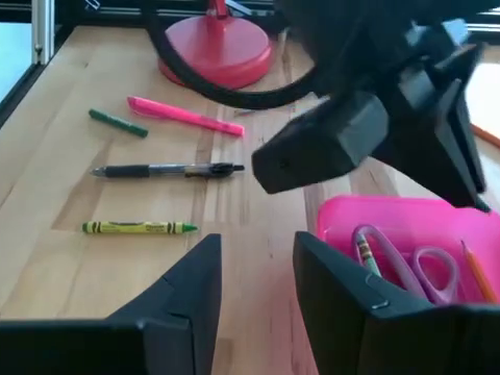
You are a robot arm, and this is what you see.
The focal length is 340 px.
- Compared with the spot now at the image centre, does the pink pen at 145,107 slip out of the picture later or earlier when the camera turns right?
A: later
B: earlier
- B: earlier
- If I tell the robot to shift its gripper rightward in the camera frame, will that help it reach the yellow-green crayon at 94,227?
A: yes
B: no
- B: no
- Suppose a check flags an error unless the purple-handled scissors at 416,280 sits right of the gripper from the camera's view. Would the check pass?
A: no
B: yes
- B: yes
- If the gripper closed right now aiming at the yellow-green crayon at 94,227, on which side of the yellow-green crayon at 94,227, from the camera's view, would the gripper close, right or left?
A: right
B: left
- A: right
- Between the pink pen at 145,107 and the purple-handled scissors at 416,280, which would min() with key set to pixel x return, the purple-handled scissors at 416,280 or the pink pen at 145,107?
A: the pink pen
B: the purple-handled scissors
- A: the pink pen
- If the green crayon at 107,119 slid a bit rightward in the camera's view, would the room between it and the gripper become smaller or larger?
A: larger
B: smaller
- B: smaller
